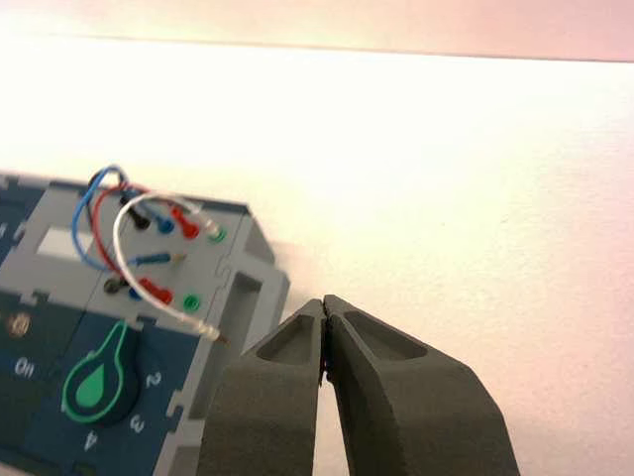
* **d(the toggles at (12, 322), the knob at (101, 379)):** 0.112 m.
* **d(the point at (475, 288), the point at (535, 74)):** 0.259 m.
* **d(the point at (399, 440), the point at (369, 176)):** 0.378 m.
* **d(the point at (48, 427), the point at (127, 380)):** 0.068 m.
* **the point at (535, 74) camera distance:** 0.460 m.
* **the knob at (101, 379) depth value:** 0.263 m.
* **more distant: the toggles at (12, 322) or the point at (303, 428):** The toggles at (12, 322).
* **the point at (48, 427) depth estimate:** 0.272 m.
